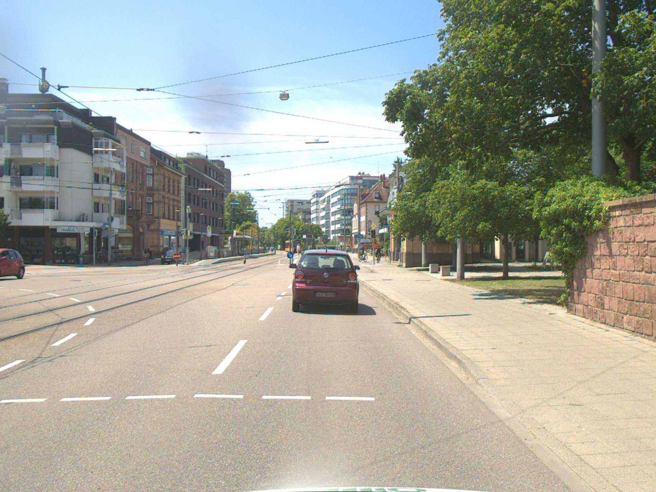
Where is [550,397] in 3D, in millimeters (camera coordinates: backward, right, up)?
(-6822, 2296, -1490)

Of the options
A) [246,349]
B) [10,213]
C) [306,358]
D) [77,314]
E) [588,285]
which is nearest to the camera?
[306,358]

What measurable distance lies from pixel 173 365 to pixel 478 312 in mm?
7665

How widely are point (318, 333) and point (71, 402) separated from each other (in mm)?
5933

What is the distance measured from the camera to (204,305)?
1853 centimetres

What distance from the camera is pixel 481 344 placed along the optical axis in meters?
9.93

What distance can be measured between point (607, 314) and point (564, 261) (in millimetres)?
1789

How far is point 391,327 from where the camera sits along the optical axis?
13.2 m

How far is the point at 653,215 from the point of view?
381 inches

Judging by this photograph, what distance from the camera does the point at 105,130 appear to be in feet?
237

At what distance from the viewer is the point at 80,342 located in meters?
11.4

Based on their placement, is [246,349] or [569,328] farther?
[569,328]

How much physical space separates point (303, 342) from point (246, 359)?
194cm

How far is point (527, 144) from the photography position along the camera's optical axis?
1883cm

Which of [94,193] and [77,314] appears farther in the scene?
[94,193]

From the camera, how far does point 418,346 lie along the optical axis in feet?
34.9

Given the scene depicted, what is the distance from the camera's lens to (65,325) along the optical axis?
14198 mm

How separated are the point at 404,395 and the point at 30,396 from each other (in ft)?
13.0

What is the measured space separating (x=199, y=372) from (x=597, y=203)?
288 inches

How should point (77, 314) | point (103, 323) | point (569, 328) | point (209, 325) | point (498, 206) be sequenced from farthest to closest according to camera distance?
point (498, 206), point (77, 314), point (103, 323), point (209, 325), point (569, 328)

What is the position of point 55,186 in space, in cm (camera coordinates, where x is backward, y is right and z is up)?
(-5953, -2434, 503)

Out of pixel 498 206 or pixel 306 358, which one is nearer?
pixel 306 358

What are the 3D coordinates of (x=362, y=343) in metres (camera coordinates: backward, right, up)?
(-10.87, 0.56, -1.52)
